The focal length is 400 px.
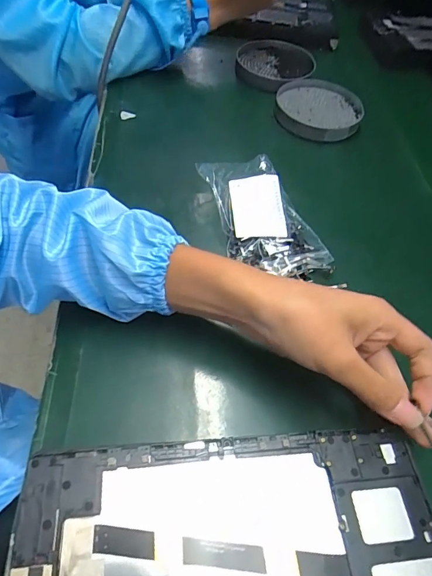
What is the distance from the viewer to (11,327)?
122.6cm

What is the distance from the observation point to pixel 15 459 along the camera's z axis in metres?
0.36

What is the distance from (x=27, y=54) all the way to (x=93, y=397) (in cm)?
47.2

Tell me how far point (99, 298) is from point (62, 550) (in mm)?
164

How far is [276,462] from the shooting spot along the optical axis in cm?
25.3

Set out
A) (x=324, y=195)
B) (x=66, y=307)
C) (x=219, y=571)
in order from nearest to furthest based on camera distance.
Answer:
(x=219, y=571), (x=66, y=307), (x=324, y=195)

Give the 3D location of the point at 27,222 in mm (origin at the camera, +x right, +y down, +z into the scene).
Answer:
(-136, -48, 288)

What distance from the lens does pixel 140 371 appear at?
1.006 ft

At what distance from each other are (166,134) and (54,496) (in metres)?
0.45

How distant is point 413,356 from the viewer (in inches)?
10.25

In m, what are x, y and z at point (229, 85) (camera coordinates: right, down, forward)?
(0.019, -0.298, 0.585)

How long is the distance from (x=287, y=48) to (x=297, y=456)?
0.59 metres

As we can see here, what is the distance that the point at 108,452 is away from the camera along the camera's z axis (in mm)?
244

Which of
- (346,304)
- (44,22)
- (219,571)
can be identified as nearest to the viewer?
(219,571)

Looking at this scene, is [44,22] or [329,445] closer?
[329,445]

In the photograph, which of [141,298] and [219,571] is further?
[141,298]

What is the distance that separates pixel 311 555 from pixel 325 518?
2.2cm

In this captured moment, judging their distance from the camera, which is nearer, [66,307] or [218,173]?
[66,307]

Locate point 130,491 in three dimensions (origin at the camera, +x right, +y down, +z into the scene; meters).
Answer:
(-0.051, 0.120, 0.235)

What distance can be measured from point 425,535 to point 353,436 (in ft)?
0.21

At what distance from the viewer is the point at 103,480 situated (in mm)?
236

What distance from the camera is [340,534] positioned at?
9.10 inches

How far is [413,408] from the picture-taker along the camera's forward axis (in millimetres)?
248
